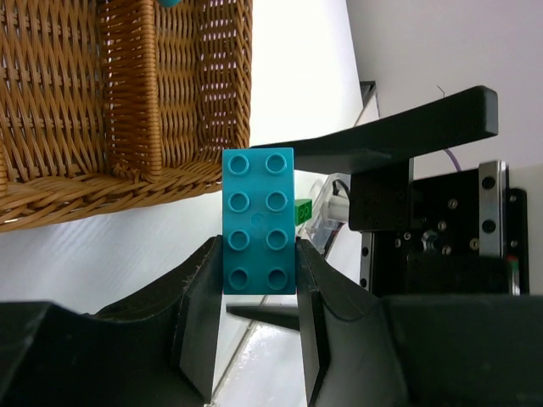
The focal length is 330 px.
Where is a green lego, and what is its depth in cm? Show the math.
Pixel: (302, 205)
Endpoints: (303, 199), (303, 222)
Span in pixels = 222 - 199 = 23 px
Actual span ≈ 3.6 cm
Depth = focal length × actual span / span in pixels = 330 × 3.6 / 23 = 51.7 cm
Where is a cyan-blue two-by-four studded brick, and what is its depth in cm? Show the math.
Pixel: (257, 174)
Endpoints: (257, 148), (259, 293)
Span in pixels = √((259 - 257)² + (293 - 148)²) = 145 px
Actual span ≈ 6.2 cm
Depth = focal length × actual span / span in pixels = 330 × 6.2 / 145 = 14.1 cm
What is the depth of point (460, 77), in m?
0.65
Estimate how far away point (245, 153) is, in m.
0.14
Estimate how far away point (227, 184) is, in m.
0.14
